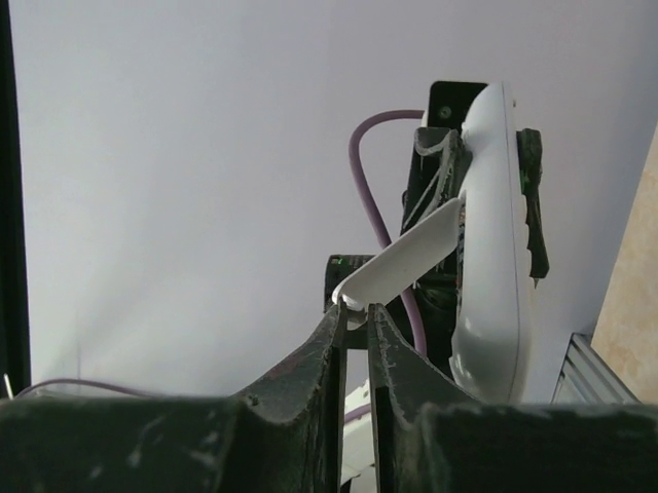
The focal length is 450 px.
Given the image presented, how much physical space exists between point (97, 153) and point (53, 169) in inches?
3.23

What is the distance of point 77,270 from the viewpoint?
79.0cm

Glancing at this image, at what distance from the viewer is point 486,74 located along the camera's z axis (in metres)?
0.603

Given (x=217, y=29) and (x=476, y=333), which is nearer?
(x=476, y=333)

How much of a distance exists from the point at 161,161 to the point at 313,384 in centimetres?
69.7

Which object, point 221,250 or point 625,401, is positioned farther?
point 221,250

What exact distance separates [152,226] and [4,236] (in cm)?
68.7

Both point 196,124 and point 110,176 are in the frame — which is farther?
point 110,176

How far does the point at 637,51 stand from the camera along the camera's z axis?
0.563m

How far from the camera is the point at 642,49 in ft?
1.841

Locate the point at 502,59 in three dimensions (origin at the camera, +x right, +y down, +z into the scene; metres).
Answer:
(0.240, -0.260, 0.595)

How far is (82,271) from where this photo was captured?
79.0cm

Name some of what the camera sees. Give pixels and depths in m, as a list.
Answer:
- thin cover (402, 257): 0.195 m

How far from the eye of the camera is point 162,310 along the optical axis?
0.784m

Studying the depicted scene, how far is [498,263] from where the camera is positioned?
123 mm

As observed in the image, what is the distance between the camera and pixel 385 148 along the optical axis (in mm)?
651

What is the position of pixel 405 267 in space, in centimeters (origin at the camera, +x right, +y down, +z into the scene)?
(3.5, 0.9, 19.7)

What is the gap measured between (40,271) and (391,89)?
2.174 ft
